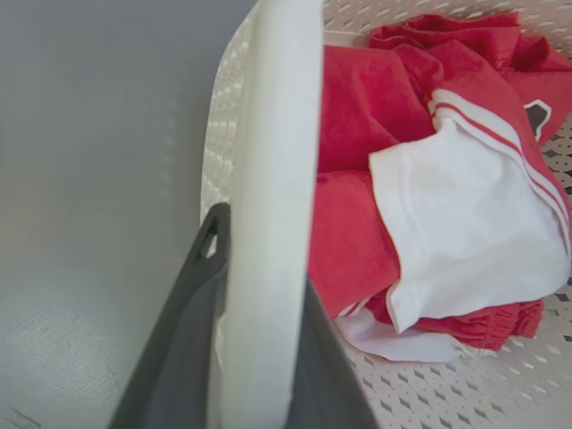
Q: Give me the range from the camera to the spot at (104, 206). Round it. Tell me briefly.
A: The z-distance from the camera to the spot at (104, 206) is 0.18 meters.
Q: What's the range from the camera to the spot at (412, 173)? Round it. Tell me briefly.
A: The spot at (412, 173) is at a depth of 0.16 meters.
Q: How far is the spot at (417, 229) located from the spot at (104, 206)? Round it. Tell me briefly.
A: The distance from the spot at (417, 229) to the spot at (104, 206) is 0.16 meters.
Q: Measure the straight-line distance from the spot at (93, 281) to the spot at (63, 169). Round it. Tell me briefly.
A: Between the spot at (93, 281) and the spot at (63, 169), the distance is 0.07 meters.
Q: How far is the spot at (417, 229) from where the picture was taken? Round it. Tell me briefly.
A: The camera is separated from the spot at (417, 229) by 0.17 meters.
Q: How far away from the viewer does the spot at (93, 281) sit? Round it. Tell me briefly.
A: In this image, the depth of the spot at (93, 281) is roughly 0.18 meters.
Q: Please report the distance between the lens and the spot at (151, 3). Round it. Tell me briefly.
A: The camera sees the spot at (151, 3) at a depth of 0.16 meters.
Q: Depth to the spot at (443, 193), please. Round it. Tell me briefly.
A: Looking through the camera, the spot at (443, 193) is about 0.17 meters away.
